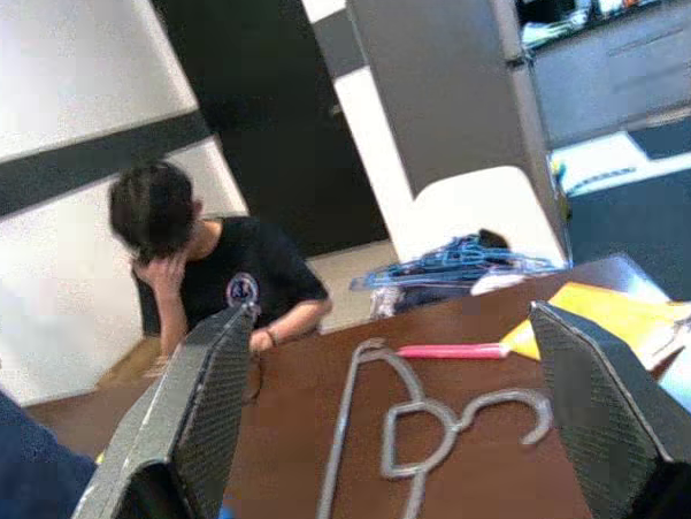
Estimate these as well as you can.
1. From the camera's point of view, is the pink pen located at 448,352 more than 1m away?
No
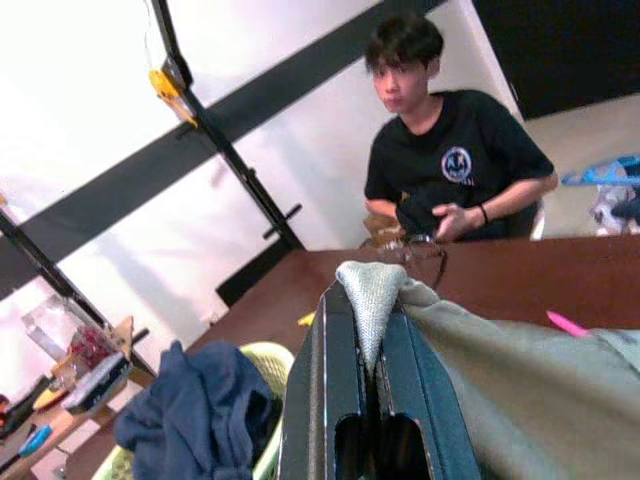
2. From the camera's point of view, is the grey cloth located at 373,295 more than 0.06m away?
Yes
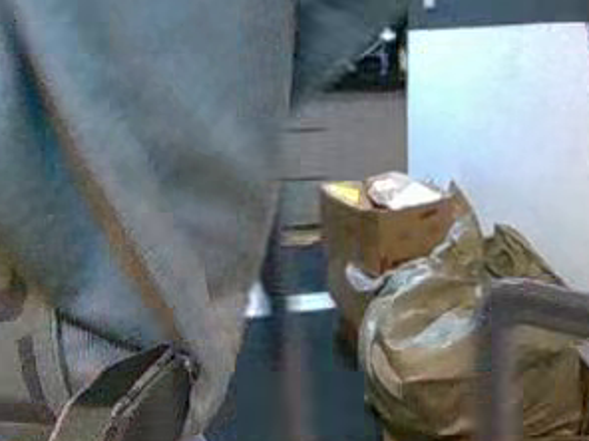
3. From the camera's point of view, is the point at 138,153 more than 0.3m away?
No
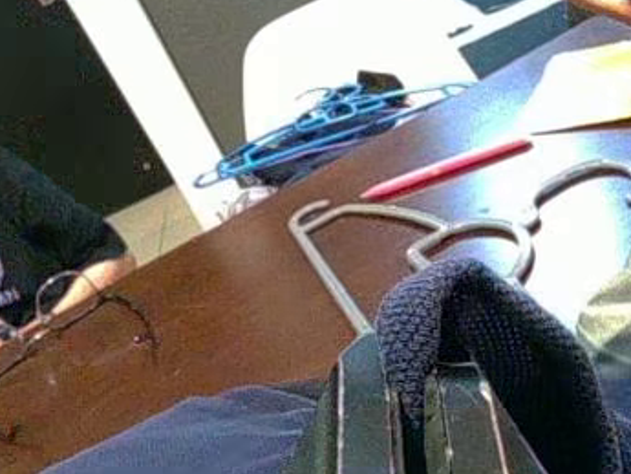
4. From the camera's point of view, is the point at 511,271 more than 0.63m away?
No
